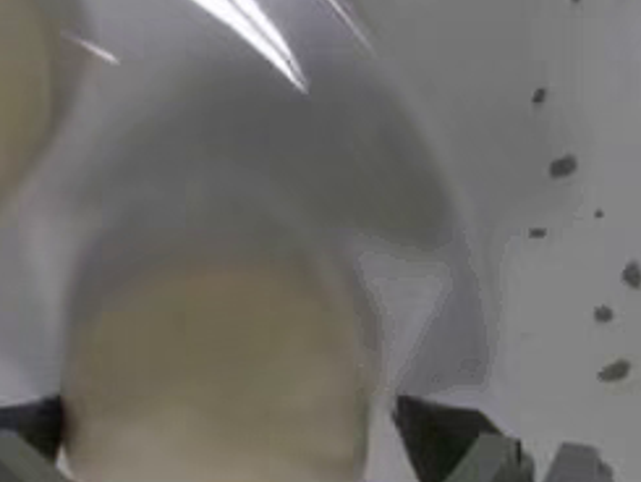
pixel 134,168 farther than pixel 1,37 by (inches) ... 1.4
viewer distance to pixel 629,40 (inches) ... 10.7
3D distance between pixel 485,98 and pixel 1,37 (inches) ... 5.5
depth reading for pixel 493,163 (inches) ... 10.3
pixel 451,158 depth estimate (inches) ... 10.2
point-to-point distance pixel 493,163–pixel 451,158 (inches) ... 0.5
